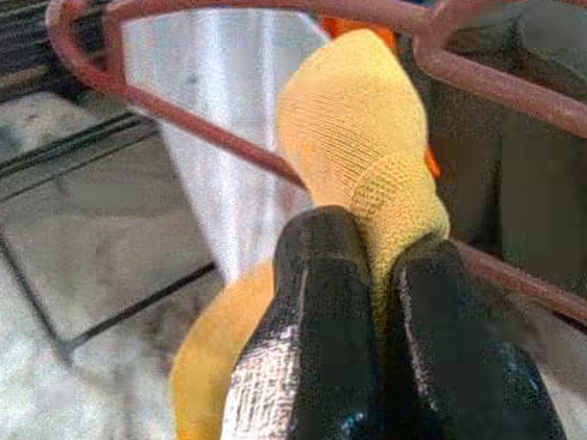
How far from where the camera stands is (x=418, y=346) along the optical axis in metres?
0.063

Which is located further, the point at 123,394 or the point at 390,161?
the point at 123,394

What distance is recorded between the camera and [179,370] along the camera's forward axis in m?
0.127

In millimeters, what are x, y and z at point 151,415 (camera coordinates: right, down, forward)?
(-232, 322, 967)

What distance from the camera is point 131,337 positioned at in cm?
110.7

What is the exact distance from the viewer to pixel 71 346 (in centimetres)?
108.2

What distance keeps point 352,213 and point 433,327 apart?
0.104 ft

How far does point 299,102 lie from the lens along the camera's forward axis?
4.66 inches

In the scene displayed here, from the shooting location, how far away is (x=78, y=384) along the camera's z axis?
103.6 centimetres

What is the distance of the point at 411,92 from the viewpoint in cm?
11.1

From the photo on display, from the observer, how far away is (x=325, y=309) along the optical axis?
0.218 ft

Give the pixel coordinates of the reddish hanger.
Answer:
(433,24)

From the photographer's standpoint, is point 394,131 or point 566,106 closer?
point 394,131

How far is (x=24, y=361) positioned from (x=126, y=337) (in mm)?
186

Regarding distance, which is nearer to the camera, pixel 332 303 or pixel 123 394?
pixel 332 303

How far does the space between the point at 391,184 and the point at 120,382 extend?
1030mm

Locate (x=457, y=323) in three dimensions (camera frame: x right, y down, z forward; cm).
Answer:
(1.9, 1.2, 6.5)

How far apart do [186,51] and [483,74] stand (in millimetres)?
482
